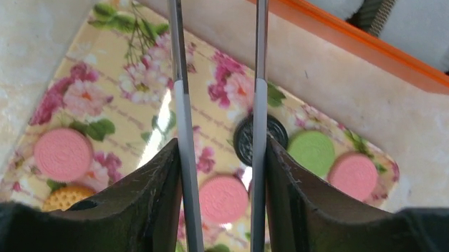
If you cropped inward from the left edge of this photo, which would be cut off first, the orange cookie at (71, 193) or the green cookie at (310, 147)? The orange cookie.
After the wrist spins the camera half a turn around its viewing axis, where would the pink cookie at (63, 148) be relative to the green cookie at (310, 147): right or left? Right.
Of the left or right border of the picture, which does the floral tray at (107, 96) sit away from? Right.
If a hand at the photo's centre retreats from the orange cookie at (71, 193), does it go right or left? Right.
